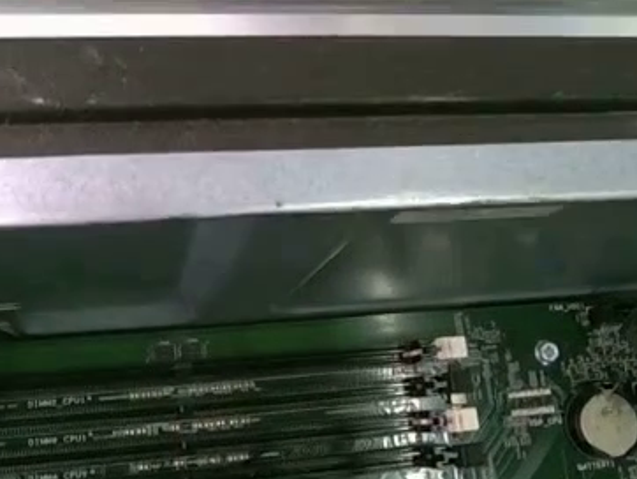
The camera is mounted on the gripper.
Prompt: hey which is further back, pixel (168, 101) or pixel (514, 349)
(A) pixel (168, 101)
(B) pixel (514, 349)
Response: (B) pixel (514, 349)

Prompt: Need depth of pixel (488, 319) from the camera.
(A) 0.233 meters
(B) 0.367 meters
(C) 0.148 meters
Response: (A) 0.233 meters

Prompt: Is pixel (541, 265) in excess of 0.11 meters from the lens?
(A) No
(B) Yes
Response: (B) Yes

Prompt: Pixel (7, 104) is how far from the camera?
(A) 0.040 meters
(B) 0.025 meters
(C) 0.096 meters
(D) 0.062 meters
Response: (D) 0.062 meters

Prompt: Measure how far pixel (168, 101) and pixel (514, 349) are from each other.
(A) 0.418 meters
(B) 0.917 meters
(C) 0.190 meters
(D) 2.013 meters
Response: (C) 0.190 meters

